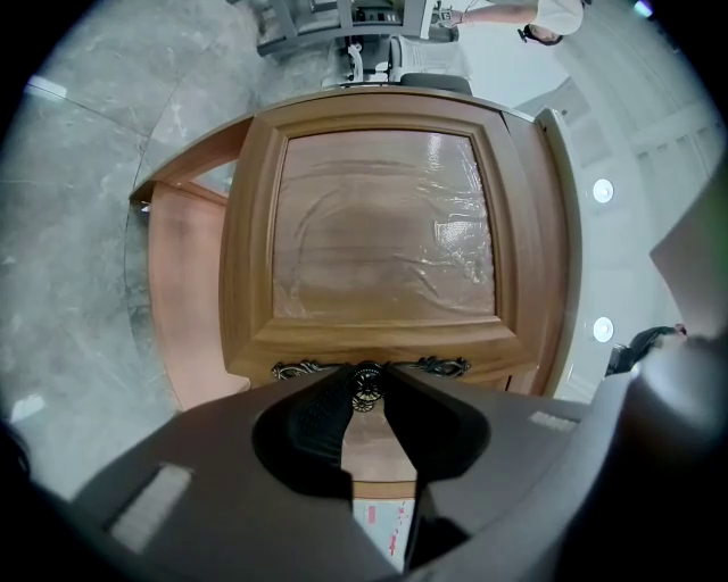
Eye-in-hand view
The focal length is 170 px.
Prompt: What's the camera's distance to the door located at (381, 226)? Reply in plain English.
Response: Close to 12cm.

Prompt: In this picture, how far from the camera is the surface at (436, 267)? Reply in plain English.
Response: 12cm or so.

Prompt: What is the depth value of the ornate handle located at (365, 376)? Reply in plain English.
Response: Close to 10cm.

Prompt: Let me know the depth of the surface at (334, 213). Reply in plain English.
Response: I'd estimate 12cm.

